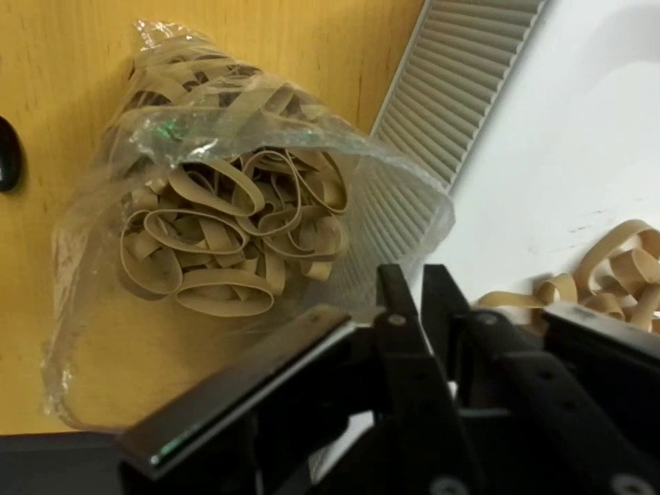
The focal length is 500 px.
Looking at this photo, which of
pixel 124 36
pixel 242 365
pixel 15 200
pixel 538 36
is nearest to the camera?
pixel 242 365

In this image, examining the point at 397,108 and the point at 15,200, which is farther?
the point at 15,200

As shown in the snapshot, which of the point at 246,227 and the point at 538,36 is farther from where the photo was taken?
the point at 246,227

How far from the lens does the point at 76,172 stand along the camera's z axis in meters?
0.391

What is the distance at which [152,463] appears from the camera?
79 millimetres

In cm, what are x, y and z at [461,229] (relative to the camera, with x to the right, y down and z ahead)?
(6.9, -0.9, 26.6)

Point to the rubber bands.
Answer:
(234, 229)

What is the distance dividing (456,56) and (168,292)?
0.212 m

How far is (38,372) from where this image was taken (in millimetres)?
469

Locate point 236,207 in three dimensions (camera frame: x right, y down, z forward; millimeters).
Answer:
(-48, -20, 257)

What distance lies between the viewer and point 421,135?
11.89 inches

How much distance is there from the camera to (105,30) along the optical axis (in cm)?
35.1

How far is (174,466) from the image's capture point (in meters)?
0.080

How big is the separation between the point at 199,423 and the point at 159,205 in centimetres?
20.3

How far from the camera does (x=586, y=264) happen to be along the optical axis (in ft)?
0.934

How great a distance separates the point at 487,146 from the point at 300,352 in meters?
0.175

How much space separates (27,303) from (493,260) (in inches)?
15.28

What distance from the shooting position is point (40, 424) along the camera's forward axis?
49.5cm
